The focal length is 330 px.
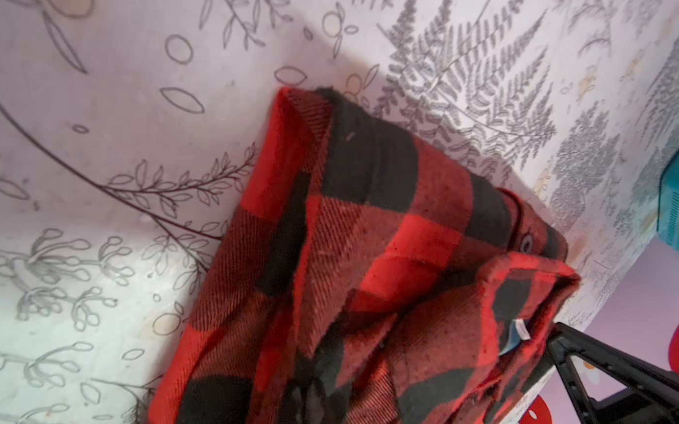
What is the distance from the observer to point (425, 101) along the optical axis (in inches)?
5.31

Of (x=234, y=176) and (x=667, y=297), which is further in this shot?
(x=667, y=297)

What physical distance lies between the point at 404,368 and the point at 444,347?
0.057ft

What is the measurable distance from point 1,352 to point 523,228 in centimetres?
20.4

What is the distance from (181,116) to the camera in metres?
0.082

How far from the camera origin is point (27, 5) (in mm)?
56

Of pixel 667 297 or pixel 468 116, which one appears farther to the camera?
pixel 667 297

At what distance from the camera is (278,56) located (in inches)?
3.56

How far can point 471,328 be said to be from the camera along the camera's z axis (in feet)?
0.447

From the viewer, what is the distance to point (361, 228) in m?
0.095

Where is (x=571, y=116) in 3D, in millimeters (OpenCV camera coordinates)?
(143, -56, 220)

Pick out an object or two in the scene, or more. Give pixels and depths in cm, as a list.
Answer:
- cloth (356, 254): 9.7 cm

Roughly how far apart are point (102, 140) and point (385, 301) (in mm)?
106

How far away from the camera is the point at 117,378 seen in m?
0.104

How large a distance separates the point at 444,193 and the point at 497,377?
0.131m

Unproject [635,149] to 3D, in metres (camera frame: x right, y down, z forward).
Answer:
(0.267, -0.055, 0.328)

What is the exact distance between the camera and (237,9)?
0.260ft
